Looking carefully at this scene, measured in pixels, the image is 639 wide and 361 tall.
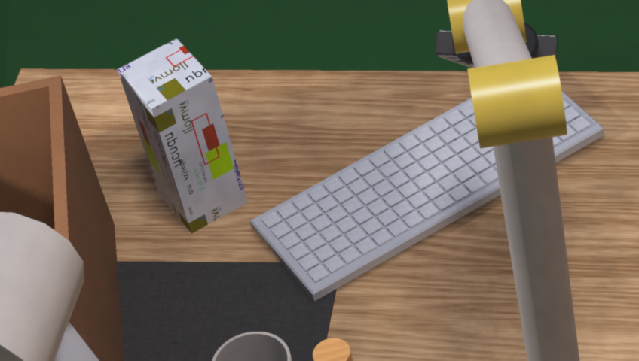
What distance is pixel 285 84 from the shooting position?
2309 mm

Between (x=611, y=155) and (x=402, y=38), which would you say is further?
(x=402, y=38)

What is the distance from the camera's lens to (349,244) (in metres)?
2.098

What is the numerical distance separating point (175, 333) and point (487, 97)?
821mm

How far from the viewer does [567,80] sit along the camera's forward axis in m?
2.236

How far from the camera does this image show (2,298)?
5.015 feet

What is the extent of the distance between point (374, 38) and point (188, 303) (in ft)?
5.364

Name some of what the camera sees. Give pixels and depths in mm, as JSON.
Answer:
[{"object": "keyboard", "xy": [395, 198], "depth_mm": 2131}]

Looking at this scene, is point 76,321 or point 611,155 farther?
point 611,155

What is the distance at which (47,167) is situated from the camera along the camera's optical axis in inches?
83.10

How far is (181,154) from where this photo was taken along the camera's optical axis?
2099 millimetres

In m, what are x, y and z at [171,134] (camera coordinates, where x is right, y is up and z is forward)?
(-0.148, 0.046, 2.076)

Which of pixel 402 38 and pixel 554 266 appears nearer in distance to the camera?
pixel 554 266

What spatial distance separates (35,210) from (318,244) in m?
0.299

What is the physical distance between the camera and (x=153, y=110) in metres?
2.045

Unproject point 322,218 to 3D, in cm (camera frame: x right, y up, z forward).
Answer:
(0.3, -3.9, 212.9)

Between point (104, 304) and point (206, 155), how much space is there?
0.204 meters

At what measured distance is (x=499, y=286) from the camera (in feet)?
6.729
